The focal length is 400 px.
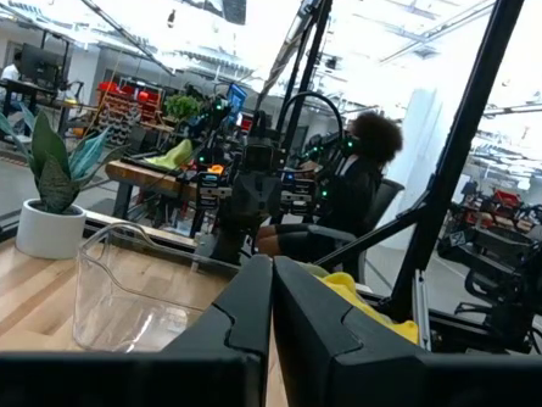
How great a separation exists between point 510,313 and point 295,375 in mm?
913

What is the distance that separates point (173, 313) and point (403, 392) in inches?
21.77

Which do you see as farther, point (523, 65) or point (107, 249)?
point (523, 65)

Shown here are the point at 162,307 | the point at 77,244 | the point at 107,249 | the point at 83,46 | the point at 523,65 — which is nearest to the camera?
the point at 162,307

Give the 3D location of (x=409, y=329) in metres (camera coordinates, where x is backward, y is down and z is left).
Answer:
(-0.644, 0.202, -0.220)

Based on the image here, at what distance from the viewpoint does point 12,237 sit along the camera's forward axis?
628 millimetres

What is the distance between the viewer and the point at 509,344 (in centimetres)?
83.3

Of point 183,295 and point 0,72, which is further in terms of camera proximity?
point 0,72

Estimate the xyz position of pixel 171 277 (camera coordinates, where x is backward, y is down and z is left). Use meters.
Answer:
(-0.676, 0.129, 0.175)

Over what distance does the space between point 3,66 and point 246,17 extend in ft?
10.394

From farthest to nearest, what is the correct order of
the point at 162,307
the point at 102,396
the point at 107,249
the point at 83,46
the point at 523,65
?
the point at 83,46 > the point at 523,65 > the point at 107,249 > the point at 162,307 > the point at 102,396

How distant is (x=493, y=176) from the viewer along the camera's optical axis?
14.828 feet

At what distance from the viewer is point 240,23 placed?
4.497 m

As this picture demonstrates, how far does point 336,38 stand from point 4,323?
4.829 meters

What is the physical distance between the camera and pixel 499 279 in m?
0.831

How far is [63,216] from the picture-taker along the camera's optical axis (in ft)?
1.961

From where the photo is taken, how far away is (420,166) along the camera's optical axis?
4.397m

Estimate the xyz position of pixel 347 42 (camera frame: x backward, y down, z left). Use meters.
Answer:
(-4.636, -1.862, -0.875)

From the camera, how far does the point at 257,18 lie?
14.738 feet

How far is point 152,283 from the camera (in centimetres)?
63.2

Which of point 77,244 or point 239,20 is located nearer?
point 77,244

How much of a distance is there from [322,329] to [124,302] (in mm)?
536

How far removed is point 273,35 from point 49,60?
2687mm
